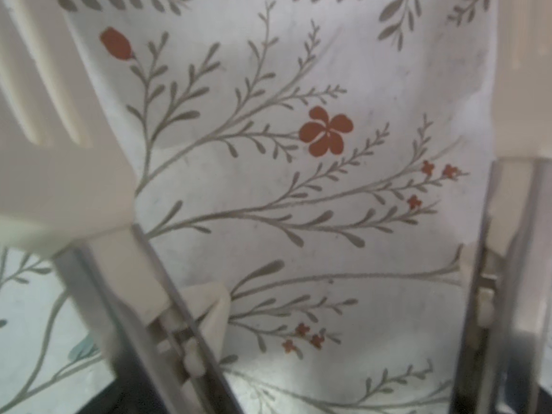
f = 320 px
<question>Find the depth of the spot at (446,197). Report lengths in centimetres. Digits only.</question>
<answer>8.9</answer>
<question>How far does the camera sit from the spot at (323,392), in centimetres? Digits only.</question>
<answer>10.3</answer>
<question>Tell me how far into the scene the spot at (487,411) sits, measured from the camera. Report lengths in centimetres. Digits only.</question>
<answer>5.7</answer>
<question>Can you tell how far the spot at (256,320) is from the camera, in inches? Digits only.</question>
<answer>4.0</answer>
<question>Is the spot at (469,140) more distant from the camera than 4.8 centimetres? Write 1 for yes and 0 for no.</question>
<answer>1</answer>
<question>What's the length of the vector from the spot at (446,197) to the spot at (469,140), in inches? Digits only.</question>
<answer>0.7</answer>
